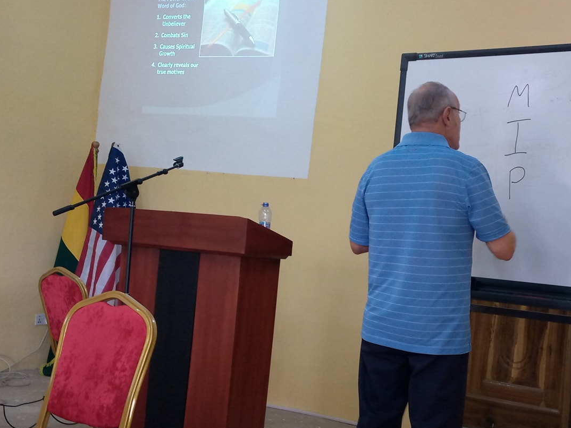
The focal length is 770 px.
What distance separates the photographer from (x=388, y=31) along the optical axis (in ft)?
15.1

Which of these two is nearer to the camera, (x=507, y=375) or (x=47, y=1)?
(x=507, y=375)

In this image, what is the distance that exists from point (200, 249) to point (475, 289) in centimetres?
125

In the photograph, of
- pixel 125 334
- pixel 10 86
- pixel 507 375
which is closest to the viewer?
pixel 125 334

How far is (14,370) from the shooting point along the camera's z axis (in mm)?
5328

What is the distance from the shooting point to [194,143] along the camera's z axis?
533cm

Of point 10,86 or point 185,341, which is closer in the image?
point 185,341

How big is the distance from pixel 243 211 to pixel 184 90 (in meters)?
0.99

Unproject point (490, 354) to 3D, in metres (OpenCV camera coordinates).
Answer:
(1.13, 0.78, 4.14)

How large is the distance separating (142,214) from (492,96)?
1.68 m

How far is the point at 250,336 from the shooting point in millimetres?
3416

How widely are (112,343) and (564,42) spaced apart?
9.69ft

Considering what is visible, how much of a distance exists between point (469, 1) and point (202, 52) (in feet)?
6.22

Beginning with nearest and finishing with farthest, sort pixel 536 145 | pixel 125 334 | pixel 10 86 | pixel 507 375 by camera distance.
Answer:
pixel 125 334
pixel 536 145
pixel 507 375
pixel 10 86

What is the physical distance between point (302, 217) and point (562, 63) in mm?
2318

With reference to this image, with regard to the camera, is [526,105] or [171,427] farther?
[171,427]

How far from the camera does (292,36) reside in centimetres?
499

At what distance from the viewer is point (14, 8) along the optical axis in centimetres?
533

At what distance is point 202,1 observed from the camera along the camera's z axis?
5402mm

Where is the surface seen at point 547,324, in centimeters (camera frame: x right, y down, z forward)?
(140, 59, 398)

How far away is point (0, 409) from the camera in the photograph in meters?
4.20

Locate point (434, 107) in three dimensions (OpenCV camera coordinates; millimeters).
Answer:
(480, -343, 2480)

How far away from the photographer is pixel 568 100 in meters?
2.72
